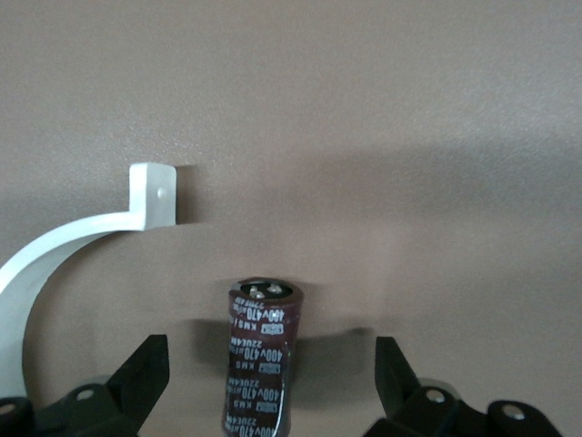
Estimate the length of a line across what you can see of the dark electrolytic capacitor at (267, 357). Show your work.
Actual span: about 2.3 cm
Edges: (230, 356), (290, 359)
Span in the image = sqrt((290 - 230)^2 + (359 - 356)^2) = 60 px
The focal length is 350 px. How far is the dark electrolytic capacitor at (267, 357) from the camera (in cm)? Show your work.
Depth = focal length * actual span / span in the image = 350 * 2.3 / 60 = 13.4 cm
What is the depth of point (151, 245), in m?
0.16
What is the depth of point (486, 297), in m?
0.15
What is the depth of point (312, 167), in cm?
14.6
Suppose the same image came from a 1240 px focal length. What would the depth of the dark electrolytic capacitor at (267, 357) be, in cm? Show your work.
Depth = focal length * actual span / span in the image = 1240 * 2.3 / 60 = 47.5 cm
